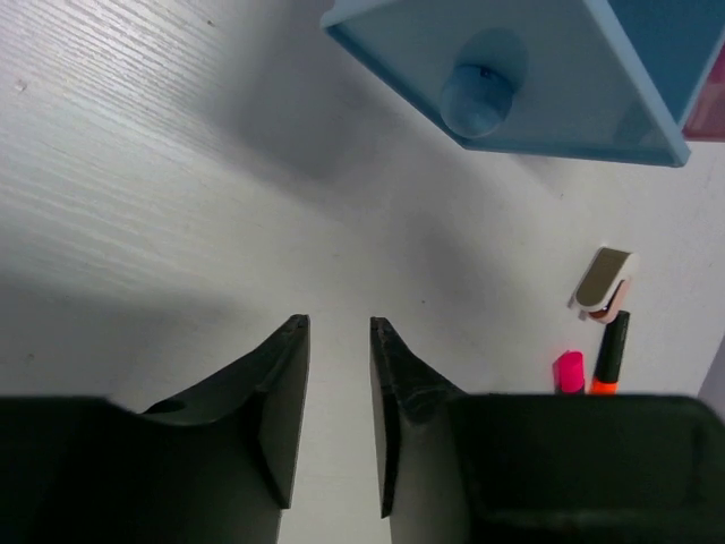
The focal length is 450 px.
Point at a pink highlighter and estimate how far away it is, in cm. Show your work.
Position in the image: (570, 371)
Opposite edges: (553, 372), (583, 372)
Apparent size = 583 - 553 = 30 px
Actual size ≈ 2.6 cm
Depth = focal length * actual size / apparent size = 450 * 2.6 / 30 = 39.0 cm
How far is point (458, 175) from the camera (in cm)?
28.2
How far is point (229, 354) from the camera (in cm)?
22.8
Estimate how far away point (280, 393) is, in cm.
9.5
